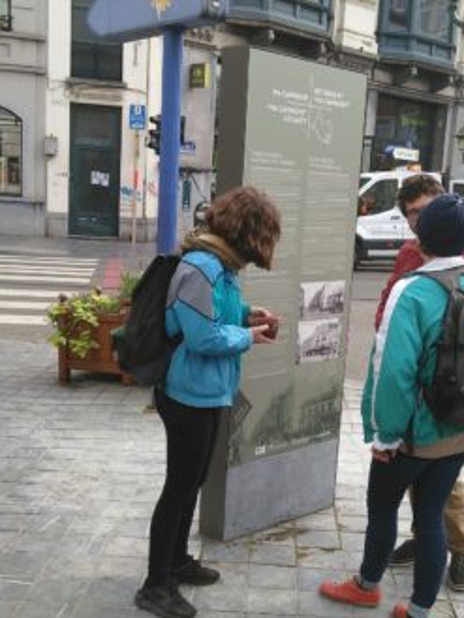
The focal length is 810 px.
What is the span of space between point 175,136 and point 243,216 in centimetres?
349

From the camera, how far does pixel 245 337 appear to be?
317 centimetres

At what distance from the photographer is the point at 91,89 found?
21.5 metres

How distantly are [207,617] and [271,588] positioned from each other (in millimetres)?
380

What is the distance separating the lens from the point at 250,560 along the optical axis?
3.88m

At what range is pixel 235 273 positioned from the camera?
327 cm

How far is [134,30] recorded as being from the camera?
6.21 metres

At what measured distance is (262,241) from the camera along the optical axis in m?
3.17

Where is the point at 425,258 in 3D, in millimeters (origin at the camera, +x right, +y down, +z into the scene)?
(778, -203, 3205)

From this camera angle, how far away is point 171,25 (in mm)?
5908

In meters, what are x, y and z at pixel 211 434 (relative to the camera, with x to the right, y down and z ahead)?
(-0.08, 0.52, 3.30)

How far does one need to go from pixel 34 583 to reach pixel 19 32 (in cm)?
1974

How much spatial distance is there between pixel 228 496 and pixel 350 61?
24162mm

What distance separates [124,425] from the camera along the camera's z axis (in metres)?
6.00

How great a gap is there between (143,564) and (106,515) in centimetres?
61

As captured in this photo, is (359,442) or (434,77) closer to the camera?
(359,442)

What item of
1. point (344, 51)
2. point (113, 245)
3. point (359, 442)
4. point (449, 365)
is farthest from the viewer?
point (344, 51)

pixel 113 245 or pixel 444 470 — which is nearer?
pixel 444 470

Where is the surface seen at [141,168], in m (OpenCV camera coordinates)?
(-2.43, -3.80, 22.33)

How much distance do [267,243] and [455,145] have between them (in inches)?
1106

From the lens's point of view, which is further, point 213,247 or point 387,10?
point 387,10

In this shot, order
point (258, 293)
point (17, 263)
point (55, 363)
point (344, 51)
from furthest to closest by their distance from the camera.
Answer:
point (344, 51) → point (17, 263) → point (55, 363) → point (258, 293)

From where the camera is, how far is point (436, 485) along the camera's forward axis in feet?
10.2
